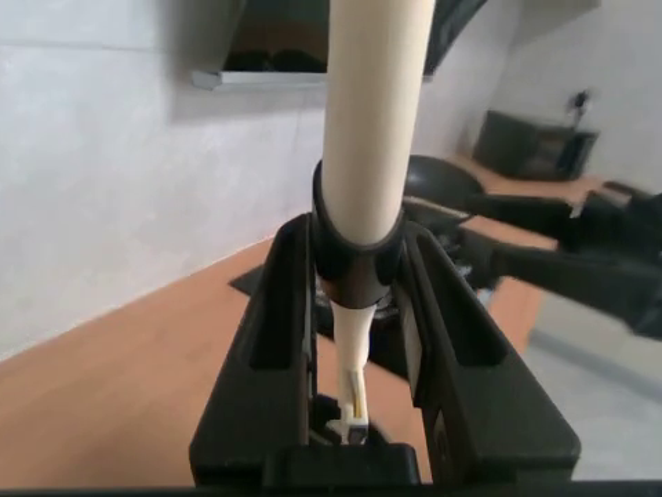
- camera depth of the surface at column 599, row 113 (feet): 5
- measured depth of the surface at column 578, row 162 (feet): 5
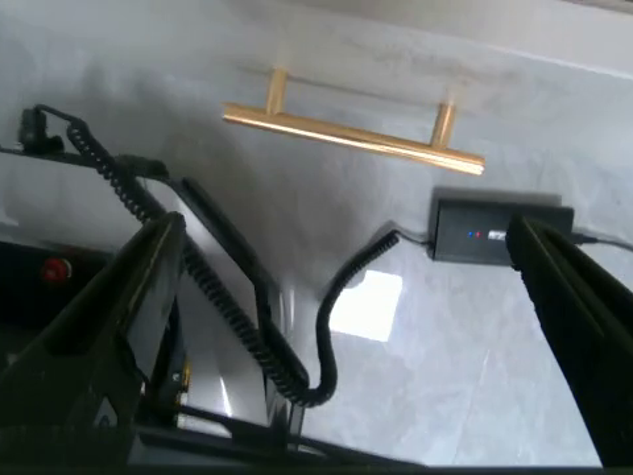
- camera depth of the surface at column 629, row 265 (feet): 2
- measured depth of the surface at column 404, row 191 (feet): 2
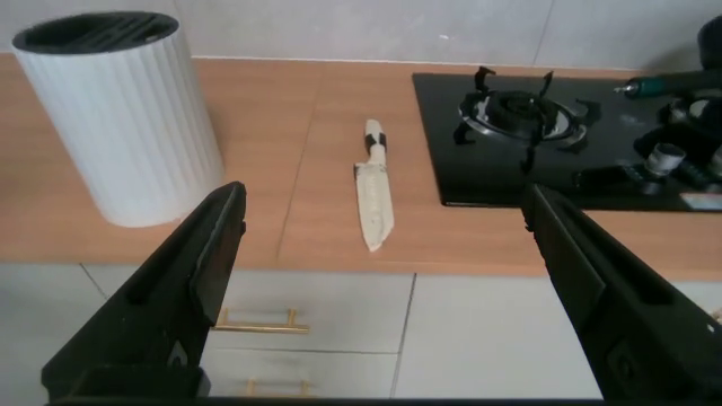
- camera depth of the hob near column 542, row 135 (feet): 2
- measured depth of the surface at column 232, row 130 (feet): 2
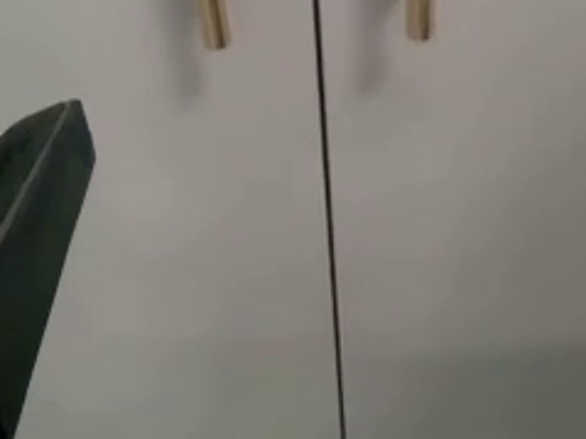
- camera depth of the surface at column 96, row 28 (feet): 1
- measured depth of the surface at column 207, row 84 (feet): 1
